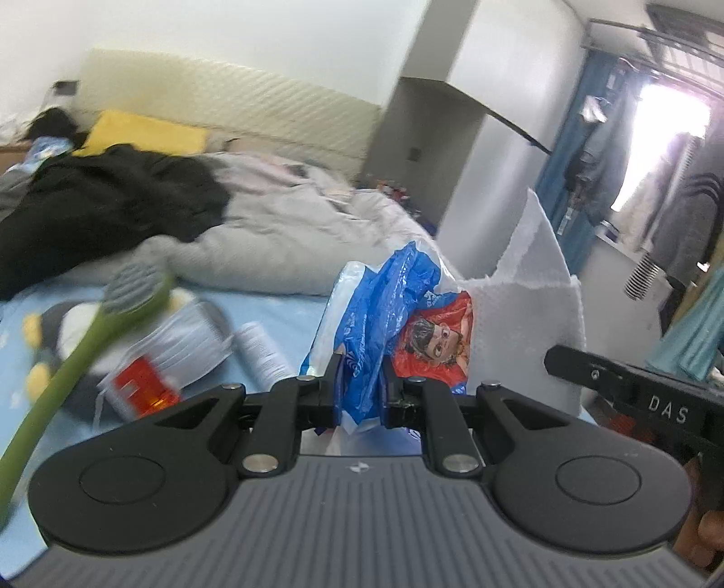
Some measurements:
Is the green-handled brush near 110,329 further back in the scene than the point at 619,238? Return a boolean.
False
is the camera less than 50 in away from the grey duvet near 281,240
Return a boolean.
True
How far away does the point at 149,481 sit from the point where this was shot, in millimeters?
Around 47 mm.
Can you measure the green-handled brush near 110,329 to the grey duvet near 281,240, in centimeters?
Around 46.1 cm.
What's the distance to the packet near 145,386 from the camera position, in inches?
Around 13.4 in.
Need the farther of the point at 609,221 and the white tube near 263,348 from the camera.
The point at 609,221.
